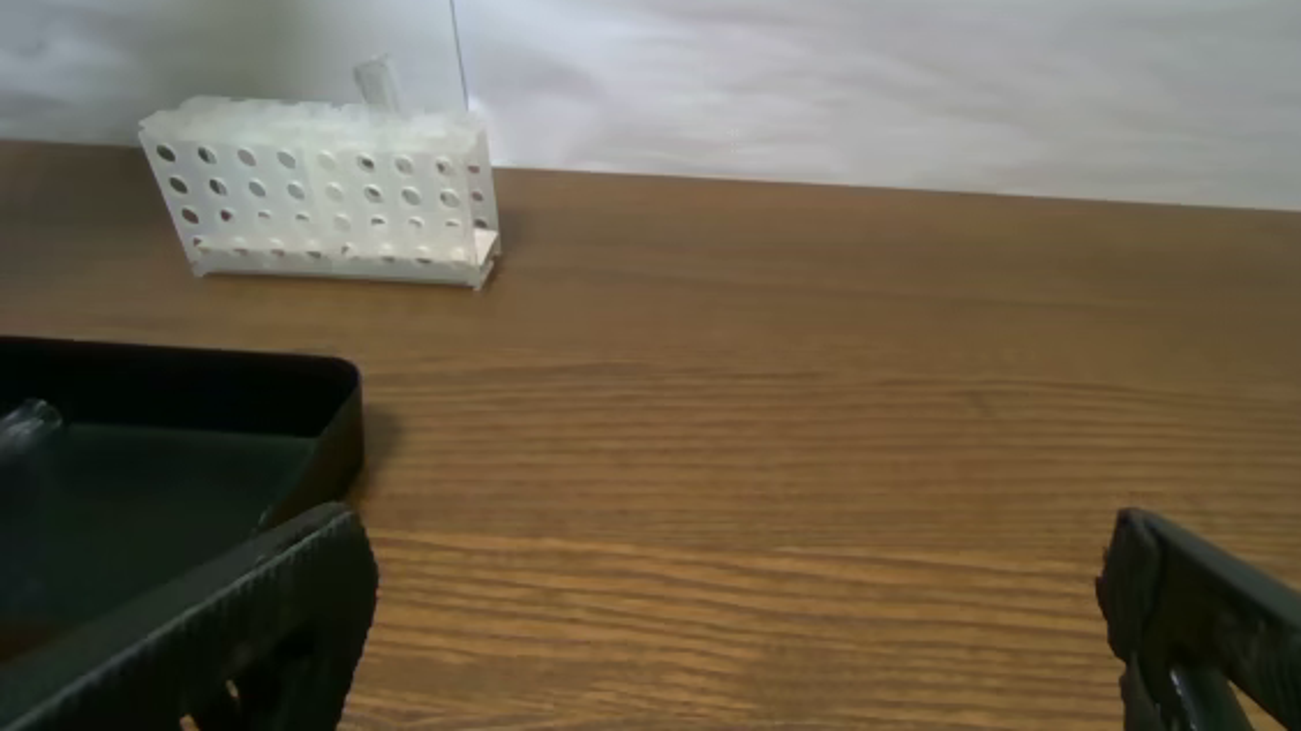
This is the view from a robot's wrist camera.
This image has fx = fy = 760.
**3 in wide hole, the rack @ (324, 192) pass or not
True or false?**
False.

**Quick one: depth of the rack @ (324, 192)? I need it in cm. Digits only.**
43.5

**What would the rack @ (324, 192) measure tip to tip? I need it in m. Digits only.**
0.190

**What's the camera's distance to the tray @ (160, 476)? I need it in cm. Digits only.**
32.1

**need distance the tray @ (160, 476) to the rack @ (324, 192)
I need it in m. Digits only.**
0.182

